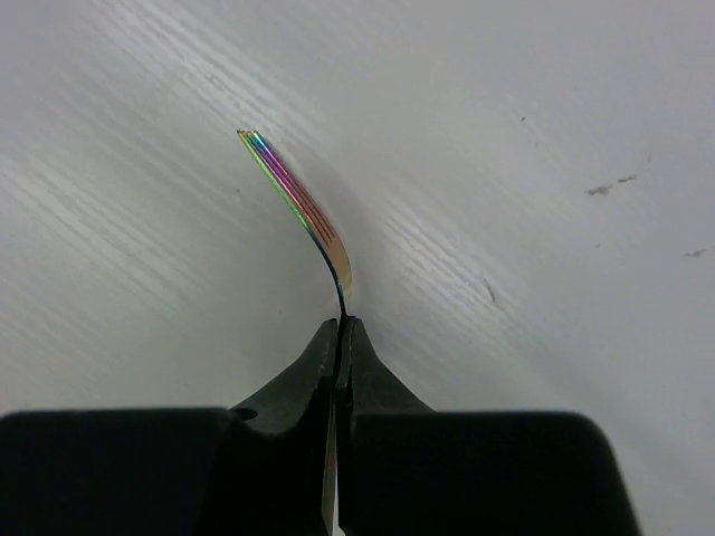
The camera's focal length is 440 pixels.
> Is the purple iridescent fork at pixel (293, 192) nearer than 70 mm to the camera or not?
nope
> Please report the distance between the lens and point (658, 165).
148 mm
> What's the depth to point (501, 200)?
148 mm
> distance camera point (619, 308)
158 mm
